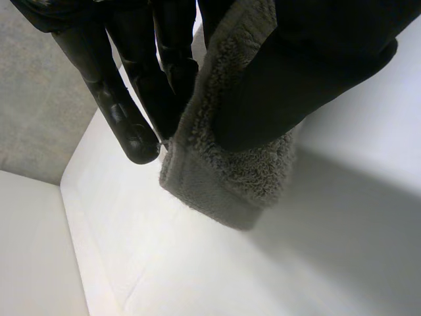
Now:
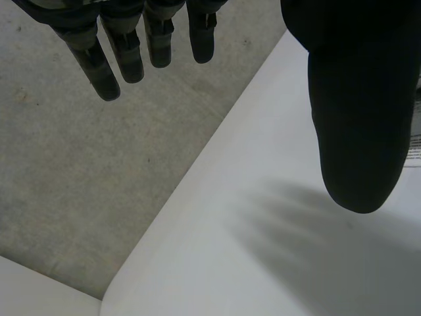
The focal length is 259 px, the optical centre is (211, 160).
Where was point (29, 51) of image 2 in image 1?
out of view
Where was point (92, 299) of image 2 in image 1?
[51, 186]
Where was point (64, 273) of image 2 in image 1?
[16, 166]
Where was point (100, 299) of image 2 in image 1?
[58, 185]
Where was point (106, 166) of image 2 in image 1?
[34, 59]
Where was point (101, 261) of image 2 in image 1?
[51, 153]
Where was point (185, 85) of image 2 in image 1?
out of view
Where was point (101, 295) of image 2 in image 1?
[58, 182]
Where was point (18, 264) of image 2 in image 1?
out of view
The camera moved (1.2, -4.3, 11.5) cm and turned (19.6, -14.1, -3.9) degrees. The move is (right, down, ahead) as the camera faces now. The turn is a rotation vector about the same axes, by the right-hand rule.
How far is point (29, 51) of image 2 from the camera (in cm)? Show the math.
Same point in image 1: out of view, so can't triangulate
Depth by eye ≈ 55.7 cm
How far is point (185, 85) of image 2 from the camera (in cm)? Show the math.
Same point in image 1: out of view, so can't triangulate
Depth by eye ≈ 67.3 cm
